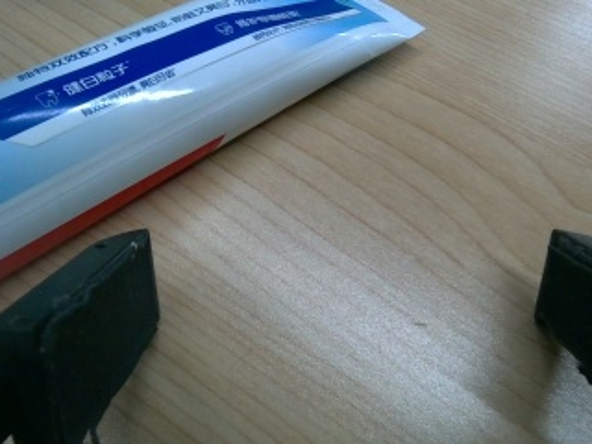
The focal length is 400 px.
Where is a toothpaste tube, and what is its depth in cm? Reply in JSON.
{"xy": [47, 148], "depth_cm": 8.8}
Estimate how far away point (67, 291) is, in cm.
6.3
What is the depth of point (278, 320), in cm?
9.8
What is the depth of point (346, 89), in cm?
13.1
